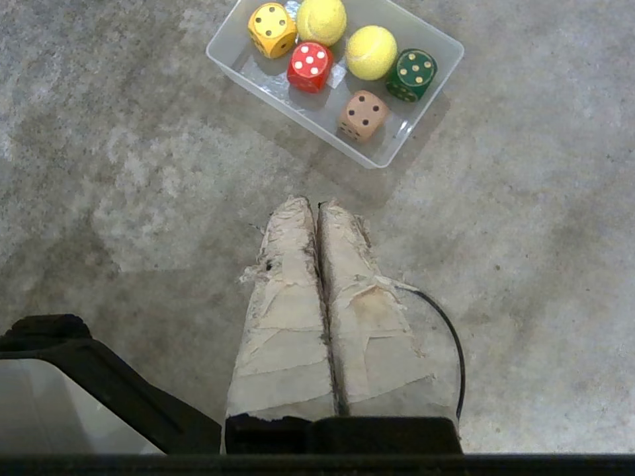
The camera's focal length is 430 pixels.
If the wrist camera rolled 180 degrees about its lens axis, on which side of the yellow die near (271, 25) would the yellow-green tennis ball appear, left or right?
Left.
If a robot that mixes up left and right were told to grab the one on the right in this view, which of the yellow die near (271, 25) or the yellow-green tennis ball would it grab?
The yellow die.
